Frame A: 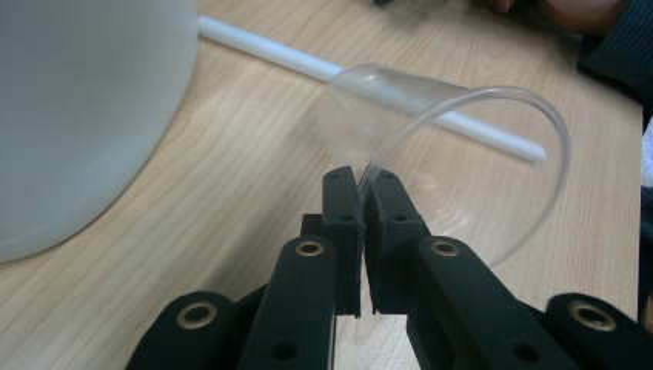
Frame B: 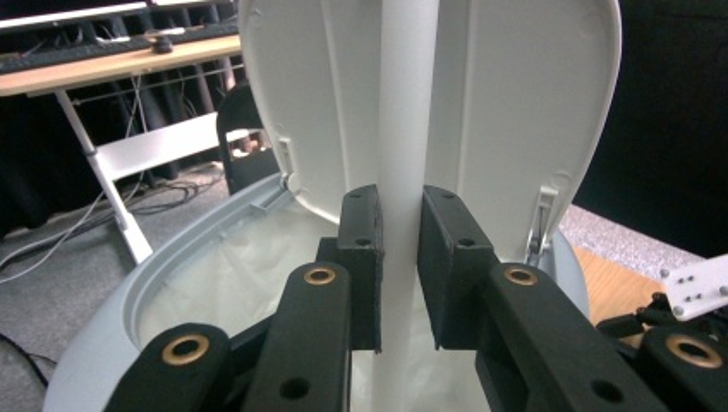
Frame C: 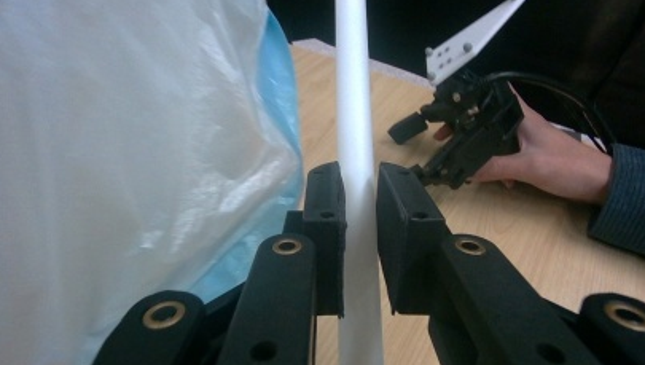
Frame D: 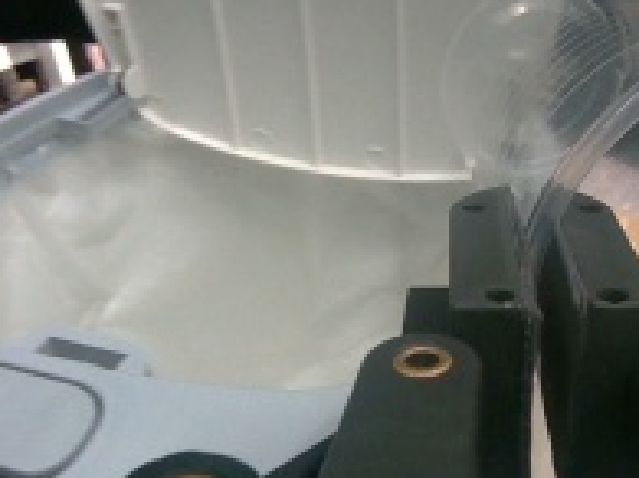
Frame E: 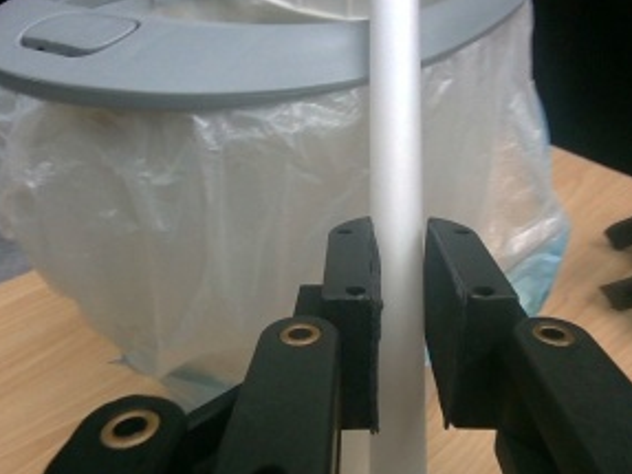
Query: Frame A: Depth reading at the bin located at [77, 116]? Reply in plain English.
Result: Depth: 11 centimeters.
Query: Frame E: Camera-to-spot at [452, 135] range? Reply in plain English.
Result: 15 centimeters or so.
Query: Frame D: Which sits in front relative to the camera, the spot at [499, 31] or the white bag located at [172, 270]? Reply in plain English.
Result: The spot at [499, 31], by the look of it.
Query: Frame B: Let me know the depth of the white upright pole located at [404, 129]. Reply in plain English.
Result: 9 centimeters.
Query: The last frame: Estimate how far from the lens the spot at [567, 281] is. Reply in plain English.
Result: 39 centimeters from the camera.
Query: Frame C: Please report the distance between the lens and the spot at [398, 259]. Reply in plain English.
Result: Roughly 8 centimeters.
